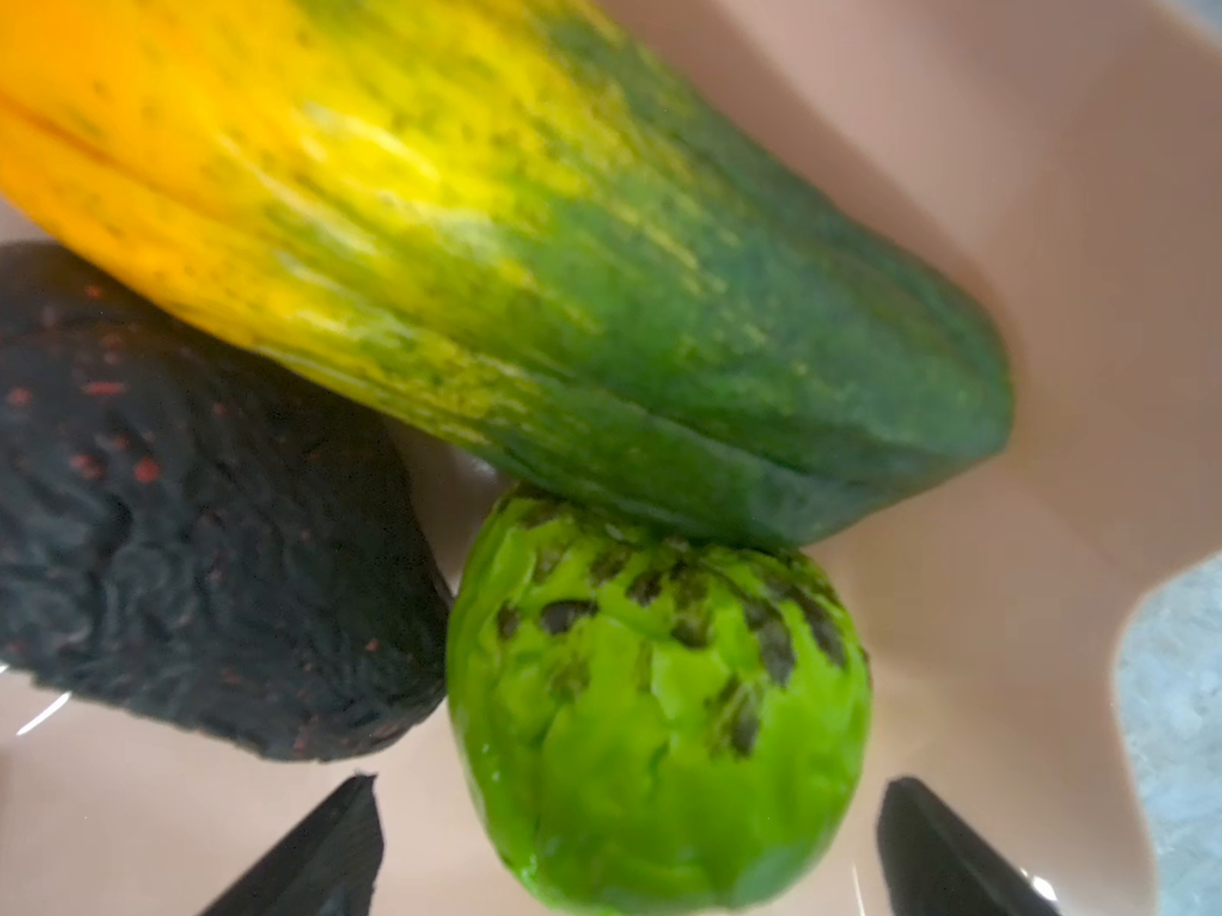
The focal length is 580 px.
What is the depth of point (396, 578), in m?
0.091
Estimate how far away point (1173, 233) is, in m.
0.066
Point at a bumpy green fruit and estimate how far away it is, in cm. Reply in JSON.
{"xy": [655, 741], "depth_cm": 6.7}
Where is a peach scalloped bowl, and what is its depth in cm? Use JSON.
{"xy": [1189, 322], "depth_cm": 6.9}
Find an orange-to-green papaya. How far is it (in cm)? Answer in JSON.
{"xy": [431, 232], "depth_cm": 5.1}
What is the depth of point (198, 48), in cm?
4.5
